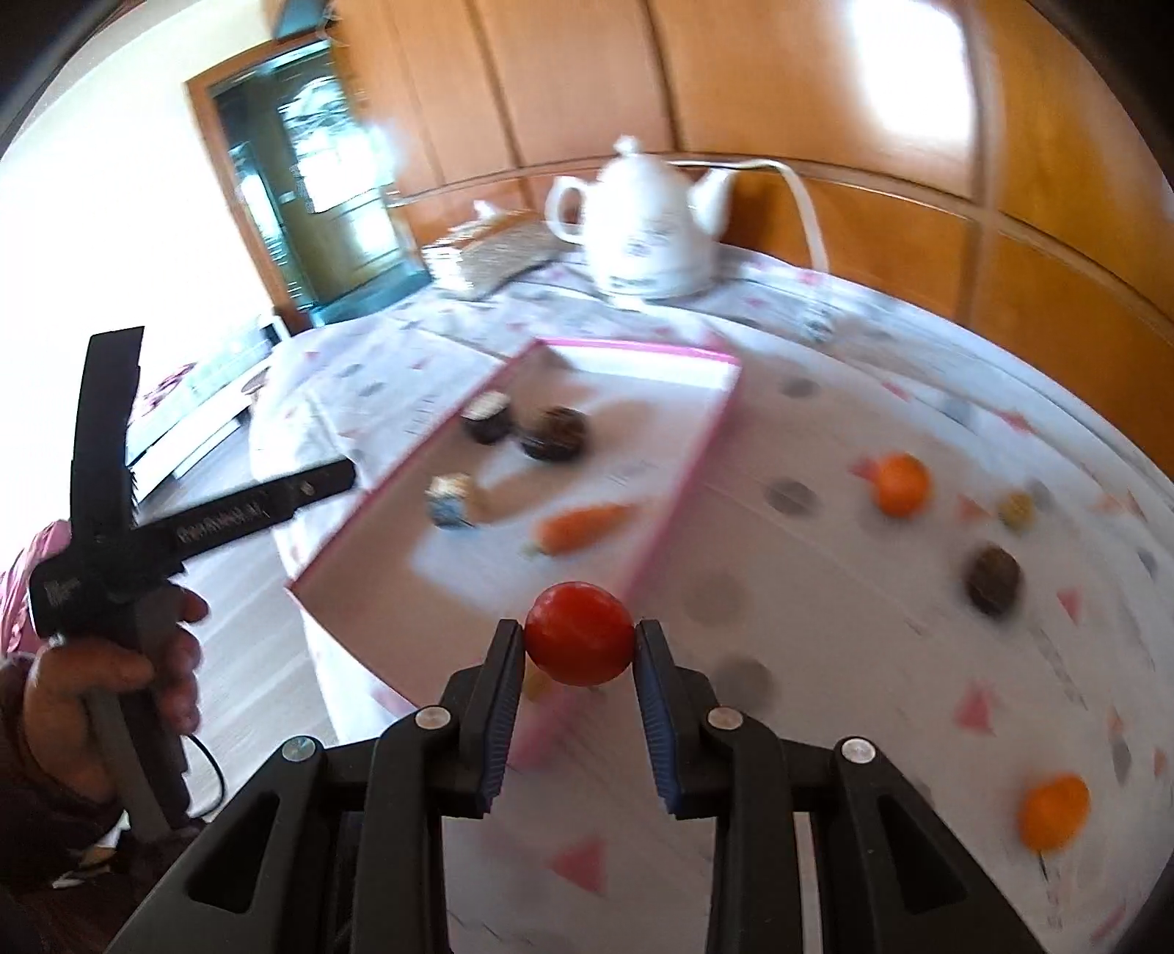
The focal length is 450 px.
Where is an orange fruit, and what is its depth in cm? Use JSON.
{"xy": [902, 485], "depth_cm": 20.5}
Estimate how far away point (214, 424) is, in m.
1.749
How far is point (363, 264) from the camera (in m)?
3.492
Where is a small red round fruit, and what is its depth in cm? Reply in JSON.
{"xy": [580, 634], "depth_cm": 11.1}
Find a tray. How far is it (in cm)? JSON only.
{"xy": [413, 597], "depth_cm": 25.0}
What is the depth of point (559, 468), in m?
0.299
